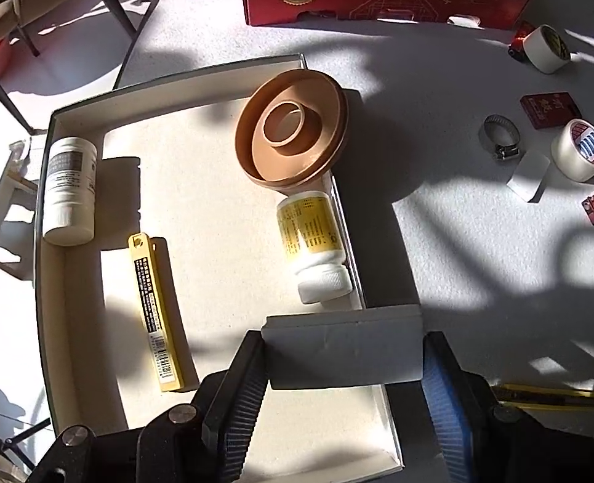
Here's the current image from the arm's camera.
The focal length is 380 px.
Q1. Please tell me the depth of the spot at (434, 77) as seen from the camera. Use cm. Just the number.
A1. 30.0

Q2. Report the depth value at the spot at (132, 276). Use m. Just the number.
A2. 0.240

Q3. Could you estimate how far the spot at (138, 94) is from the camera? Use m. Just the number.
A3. 0.258

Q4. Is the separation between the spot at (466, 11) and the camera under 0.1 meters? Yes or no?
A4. No

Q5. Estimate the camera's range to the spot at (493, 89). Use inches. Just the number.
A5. 11.7

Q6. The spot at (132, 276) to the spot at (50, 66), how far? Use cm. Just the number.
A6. 122.8

